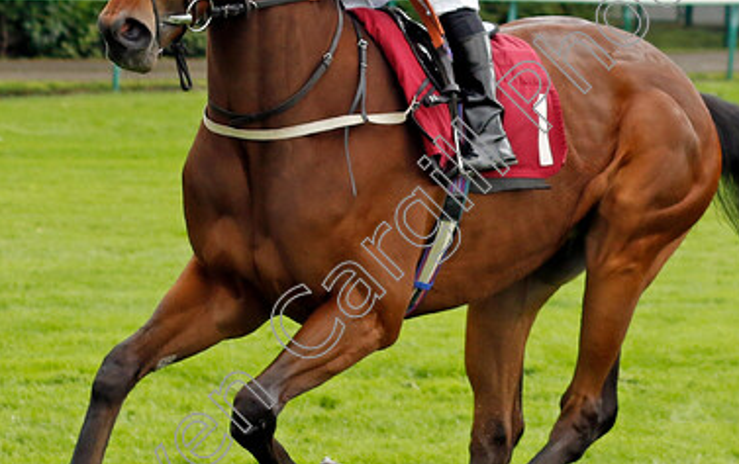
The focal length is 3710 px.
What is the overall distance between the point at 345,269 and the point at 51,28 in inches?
972

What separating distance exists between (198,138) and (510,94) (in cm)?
132

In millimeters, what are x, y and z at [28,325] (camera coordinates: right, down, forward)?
(-1483, 409, 16119)

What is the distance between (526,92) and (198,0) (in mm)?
2159

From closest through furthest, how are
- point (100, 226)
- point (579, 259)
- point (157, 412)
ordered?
point (579, 259) < point (157, 412) < point (100, 226)

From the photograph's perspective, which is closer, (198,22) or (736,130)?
(198,22)

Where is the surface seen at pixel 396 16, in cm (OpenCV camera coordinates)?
(7, -58, 1005)

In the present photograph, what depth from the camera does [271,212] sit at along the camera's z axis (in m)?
8.94

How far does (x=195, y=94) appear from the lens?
3230 centimetres

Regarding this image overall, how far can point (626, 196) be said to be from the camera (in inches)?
429

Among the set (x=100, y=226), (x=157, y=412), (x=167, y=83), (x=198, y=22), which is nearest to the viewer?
(x=198, y=22)

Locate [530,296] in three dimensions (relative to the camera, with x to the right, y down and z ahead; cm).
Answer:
(47, 19, 1089)

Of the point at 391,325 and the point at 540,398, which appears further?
the point at 540,398

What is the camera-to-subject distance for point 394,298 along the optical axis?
365 inches

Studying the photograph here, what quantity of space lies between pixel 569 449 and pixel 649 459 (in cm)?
255

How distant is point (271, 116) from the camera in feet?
29.5

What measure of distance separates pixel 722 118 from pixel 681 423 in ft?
6.71

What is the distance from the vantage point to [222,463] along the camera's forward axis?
41.3 feet

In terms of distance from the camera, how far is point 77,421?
13110 millimetres

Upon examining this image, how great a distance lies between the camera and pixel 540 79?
10.6 metres

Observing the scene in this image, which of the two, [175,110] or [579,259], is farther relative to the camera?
[175,110]

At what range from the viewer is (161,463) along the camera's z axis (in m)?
12.1

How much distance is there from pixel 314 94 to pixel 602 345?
1892 mm
